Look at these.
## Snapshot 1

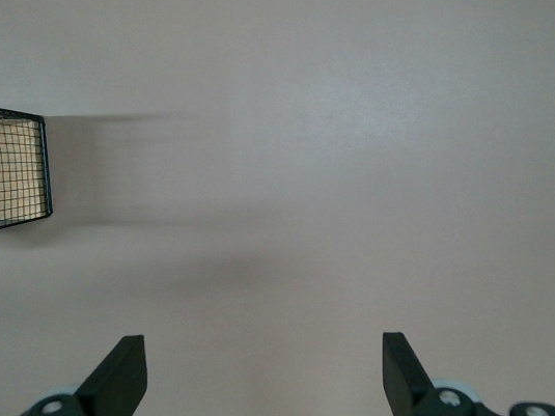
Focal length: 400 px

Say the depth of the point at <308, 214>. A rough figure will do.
about 63 centimetres
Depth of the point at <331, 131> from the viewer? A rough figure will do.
about 61 centimetres
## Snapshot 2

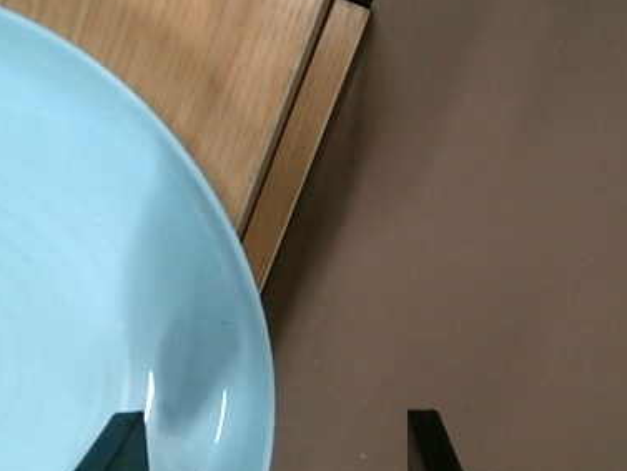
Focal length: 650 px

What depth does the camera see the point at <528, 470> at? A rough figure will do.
about 33 centimetres
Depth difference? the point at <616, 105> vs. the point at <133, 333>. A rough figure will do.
about 12 centimetres
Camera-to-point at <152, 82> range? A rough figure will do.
about 15 centimetres
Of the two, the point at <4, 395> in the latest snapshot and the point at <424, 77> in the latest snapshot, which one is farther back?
the point at <424, 77> in the latest snapshot
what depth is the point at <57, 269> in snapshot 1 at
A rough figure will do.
about 66 centimetres
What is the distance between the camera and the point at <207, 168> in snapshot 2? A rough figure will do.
about 15 centimetres
